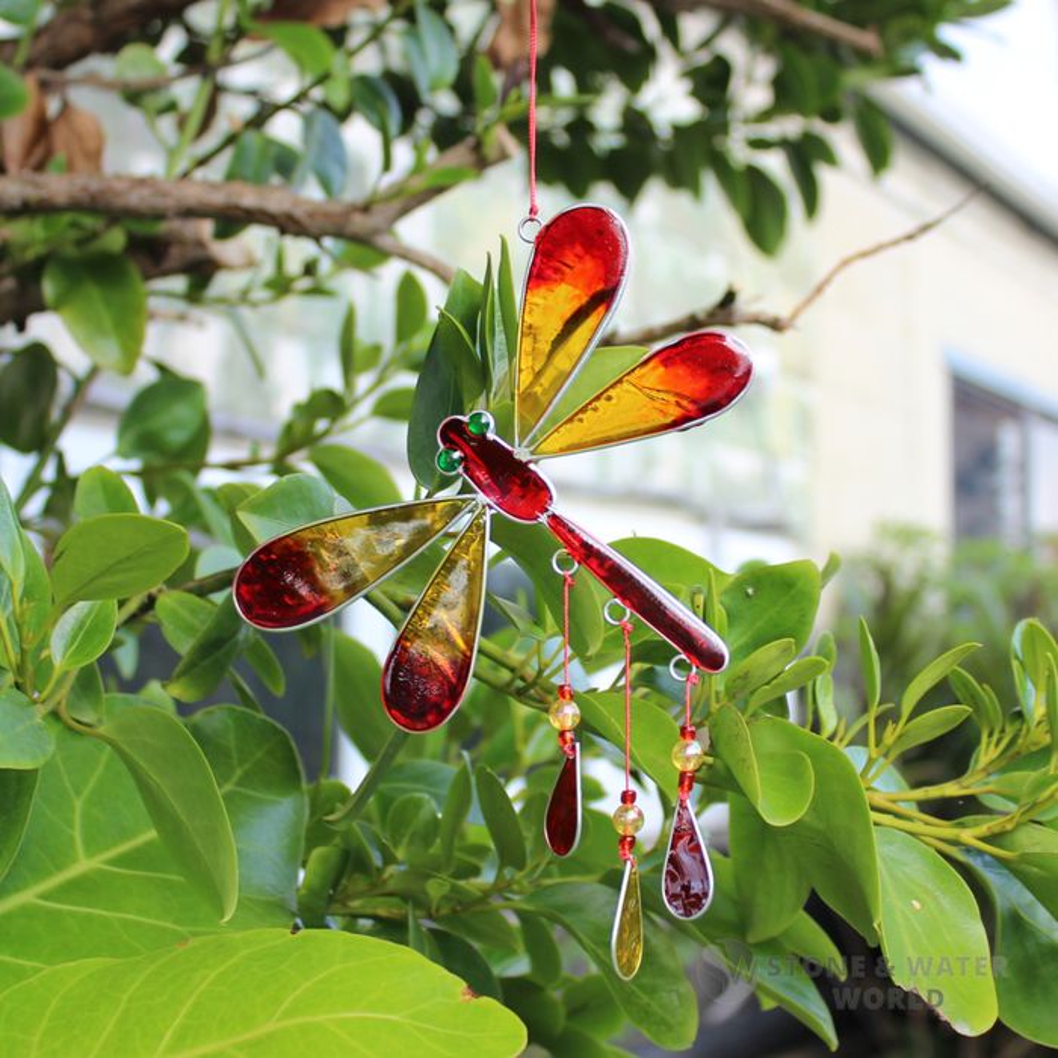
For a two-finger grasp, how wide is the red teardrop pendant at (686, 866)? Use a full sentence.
The real width of the red teardrop pendant at (686, 866) is roughly 0.012 m.
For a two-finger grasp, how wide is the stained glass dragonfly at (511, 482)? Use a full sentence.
The real width of the stained glass dragonfly at (511, 482) is roughly 0.134 m.
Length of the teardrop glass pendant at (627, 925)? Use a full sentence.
Tip to tip, the teardrop glass pendant at (627, 925) measures about 0.032 m.
